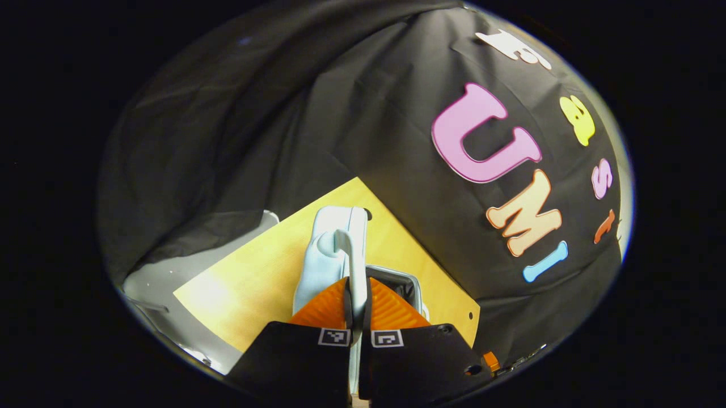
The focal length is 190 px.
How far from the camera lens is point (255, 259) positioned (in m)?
0.313

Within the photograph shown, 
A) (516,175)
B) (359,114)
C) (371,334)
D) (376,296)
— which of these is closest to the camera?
(371,334)

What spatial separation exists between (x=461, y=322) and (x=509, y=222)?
577 millimetres

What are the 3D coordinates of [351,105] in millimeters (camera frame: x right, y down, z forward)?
(-41, -414, 555)

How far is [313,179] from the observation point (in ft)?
2.635

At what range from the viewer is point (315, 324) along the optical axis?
76 mm

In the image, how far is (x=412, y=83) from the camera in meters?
0.422

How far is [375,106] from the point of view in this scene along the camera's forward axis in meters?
0.521

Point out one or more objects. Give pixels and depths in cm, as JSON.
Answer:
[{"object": "yellow wooden desk", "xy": [255, 277], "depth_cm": 28.8}, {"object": "suitcase", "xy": [332, 255], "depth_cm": 19.7}]

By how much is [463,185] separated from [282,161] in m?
0.748

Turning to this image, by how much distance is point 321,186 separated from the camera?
0.812 m

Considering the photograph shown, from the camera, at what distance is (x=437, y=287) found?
644 mm

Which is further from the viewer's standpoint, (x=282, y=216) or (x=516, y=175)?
(x=282, y=216)

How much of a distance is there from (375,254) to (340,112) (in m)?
0.580

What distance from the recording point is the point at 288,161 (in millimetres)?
763

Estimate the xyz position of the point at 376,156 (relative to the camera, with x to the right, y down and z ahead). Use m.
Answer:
(0.050, -0.206, 0.622)

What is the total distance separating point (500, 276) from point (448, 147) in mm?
701

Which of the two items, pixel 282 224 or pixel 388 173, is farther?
pixel 388 173
